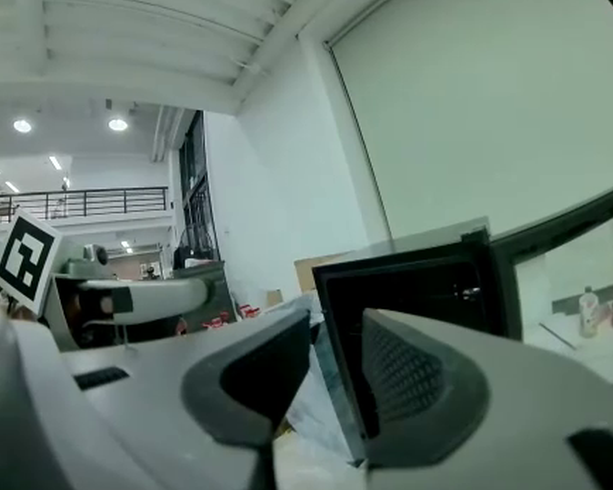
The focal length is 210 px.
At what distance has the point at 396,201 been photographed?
1.139 meters

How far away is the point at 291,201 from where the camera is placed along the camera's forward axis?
1.545m

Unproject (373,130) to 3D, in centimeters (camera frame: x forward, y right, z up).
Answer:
(113.6, 40.6, 69.7)

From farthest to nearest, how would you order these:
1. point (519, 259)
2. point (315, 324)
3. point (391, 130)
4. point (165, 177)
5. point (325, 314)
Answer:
point (165, 177), point (391, 130), point (315, 324), point (325, 314), point (519, 259)

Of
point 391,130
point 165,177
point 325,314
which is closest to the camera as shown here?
point 325,314

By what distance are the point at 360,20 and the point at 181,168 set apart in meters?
5.898

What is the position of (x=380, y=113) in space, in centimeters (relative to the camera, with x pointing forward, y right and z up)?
(107.2, 43.9, 78.5)

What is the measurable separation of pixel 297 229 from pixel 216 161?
1.747 meters

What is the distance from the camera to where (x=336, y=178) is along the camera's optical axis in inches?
46.99

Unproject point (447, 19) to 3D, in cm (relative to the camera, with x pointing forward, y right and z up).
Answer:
(59.5, 74.5, 120.8)

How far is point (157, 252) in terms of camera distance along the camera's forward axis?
6215mm

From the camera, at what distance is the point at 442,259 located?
0.294 meters

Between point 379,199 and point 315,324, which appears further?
point 379,199

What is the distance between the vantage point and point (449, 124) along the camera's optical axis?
2.645 feet

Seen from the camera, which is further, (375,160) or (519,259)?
(375,160)

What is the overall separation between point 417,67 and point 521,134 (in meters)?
0.681

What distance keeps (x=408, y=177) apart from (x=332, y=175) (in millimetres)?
449

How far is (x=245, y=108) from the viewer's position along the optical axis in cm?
187.5

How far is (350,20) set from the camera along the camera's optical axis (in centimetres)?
99.5

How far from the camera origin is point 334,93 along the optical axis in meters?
1.145

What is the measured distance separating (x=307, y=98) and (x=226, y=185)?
4.931ft

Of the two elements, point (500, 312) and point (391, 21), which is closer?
point (500, 312)

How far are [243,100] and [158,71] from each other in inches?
35.11
